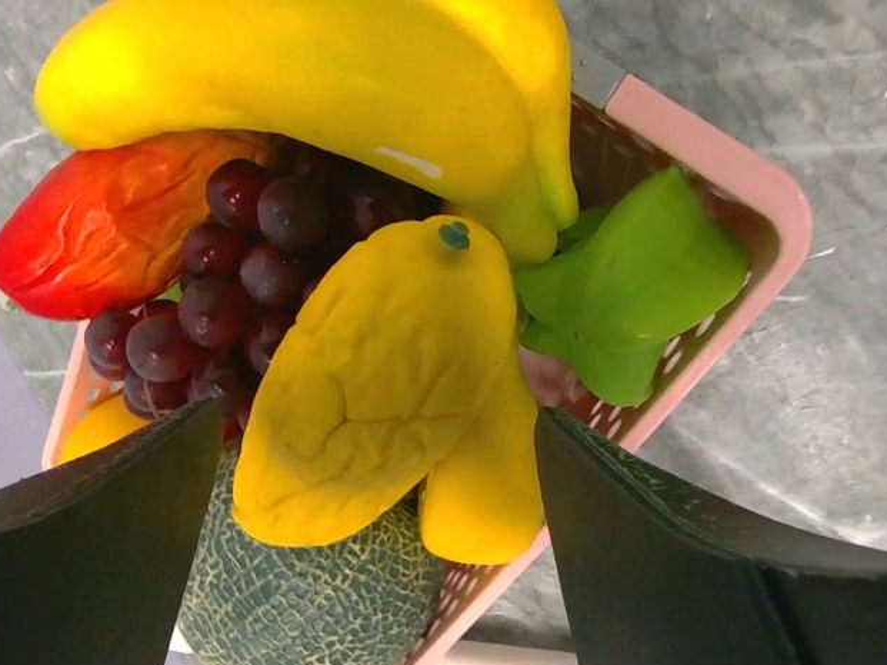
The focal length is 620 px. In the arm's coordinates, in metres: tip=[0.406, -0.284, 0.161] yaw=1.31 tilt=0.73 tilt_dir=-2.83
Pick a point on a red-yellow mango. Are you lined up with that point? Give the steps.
Red-yellow mango: pixel (106, 223)
Where the gripper would land if lowered vertically: (377, 419)
Offset right in the image: about -0.107 m
Offset up in the image: about 0.041 m
Image right, in the arm's axes = (cos(yaw), sin(yaw)) = (cos(1.31), sin(1.31)) = (0.258, 0.966)
Image up, in the arm's axes = (-sin(yaw), cos(yaw)) = (-0.966, 0.258)
Move = offset right * image right + offset up * image up = -0.107 * (0.258, 0.966) + 0.041 * (-0.966, 0.258) = (-0.067, -0.093) m
New position = tip + move = (0.406, -0.284) + (-0.067, -0.093) = (0.339, -0.377) m
Length of the move = sqrt((-0.067)^2 + (-0.093)^2) = 0.115 m
Lined up (within 0.02 m)? 0.115 >= 0.02, so no
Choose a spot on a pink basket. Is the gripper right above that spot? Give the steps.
Pink basket: pixel (726, 193)
Where the gripper would land if lowered vertically: (377, 419)
Offset right in the image: about 0.069 m
Offset up in the image: about 0.053 m
Image right, in the arm's axes = (cos(yaw), sin(yaw)) = (cos(1.31), sin(1.31)) = (0.258, 0.966)
Image up, in the arm's axes = (-sin(yaw), cos(yaw)) = (-0.966, 0.258)
Move = offset right * image right + offset up * image up = 0.069 * (0.258, 0.966) + 0.053 * (-0.966, 0.258) = (-0.033, 0.080) m
New position = tip + move = (0.406, -0.284) + (-0.033, 0.080) = (0.373, -0.204) m
Length of the move = sqrt((-0.033)^2 + 0.080^2) = 0.087 m
Lined up (within 0.02 m)? 0.087 >= 0.02, so no
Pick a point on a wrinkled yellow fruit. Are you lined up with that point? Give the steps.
Wrinkled yellow fruit: pixel (384, 372)
Where the gripper would land if lowered vertically: (377, 419)
Offset right in the image: about 0.007 m
Offset up in the image: about 0.016 m
Image right, in the arm's axes = (cos(yaw), sin(yaw)) = (cos(1.31), sin(1.31)) = (0.258, 0.966)
Image up, in the arm's axes = (-sin(yaw), cos(yaw)) = (-0.966, 0.258)
Move = offset right * image right + offset up * image up = 0.007 * (0.258, 0.966) + 0.016 * (-0.966, 0.258) = (-0.014, 0.011) m
New position = tip + move = (0.406, -0.284) + (-0.014, 0.011) = (0.392, -0.273) m
Length of the move = sqrt((-0.014)^2 + 0.011^2) = 0.018 m
Lined up (within 0.02 m)? 0.018 < 0.02, so yes
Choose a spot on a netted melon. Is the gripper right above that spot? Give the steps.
Netted melon: pixel (312, 601)
Where the gripper would land if lowered vertically: (377, 419)
Offset right in the image: about -0.043 m
Offset up in the image: about -0.090 m
Image right, in the arm's axes = (cos(yaw), sin(yaw)) = (cos(1.31), sin(1.31)) = (0.258, 0.966)
Image up, in the arm's axes = (-sin(yaw), cos(yaw)) = (-0.966, 0.258)
Move = offset right * image right + offset up * image up = -0.043 * (0.258, 0.966) + (-0.090) * (-0.966, 0.258) = (0.076, -0.065) m
New position = tip + move = (0.406, -0.284) + (0.076, -0.065) = (0.482, -0.349) m
Length of the move = sqrt(0.076^2 + (-0.065)^2) = 0.100 m
Lined up (within 0.02 m)? 0.100 >= 0.02, so no
